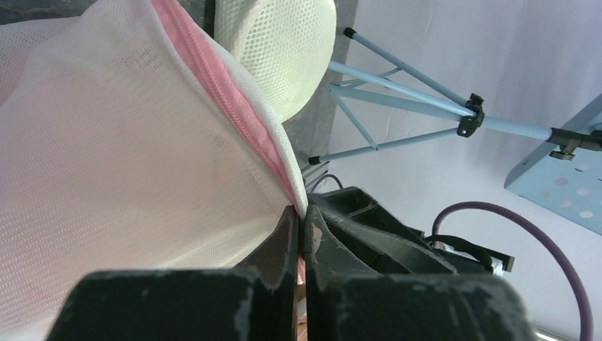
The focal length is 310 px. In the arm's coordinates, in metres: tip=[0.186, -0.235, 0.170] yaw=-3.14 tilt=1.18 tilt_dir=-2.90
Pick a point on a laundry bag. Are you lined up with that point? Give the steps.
Laundry bag: at (151, 182)
Going straight down, the gripper lands at: (209, 182)
Error right in the picture ~ -0.012 m
Error up in the picture ~ -0.001 m
Picture right, in the arm's axes = (cos(yaw), sin(yaw)) = (cos(-3.14), sin(-3.14)) = (-1.000, -0.002)
Picture up, in the arm's axes = (-sin(yaw), cos(yaw)) = (0.002, -1.000)
Move = error right * picture right + error up * picture up = -0.012 * (-1.000, -0.002) + (-0.001) * (0.002, -1.000) = (0.012, 0.001) m
Target = tip + move = (0.186, -0.235) + (0.012, 0.001) = (0.198, -0.234) m
Distance to move = sqrt(0.012**2 + 0.001**2) = 0.012 m
Lined up (within 0.02 m)? 0.012 < 0.02, so yes
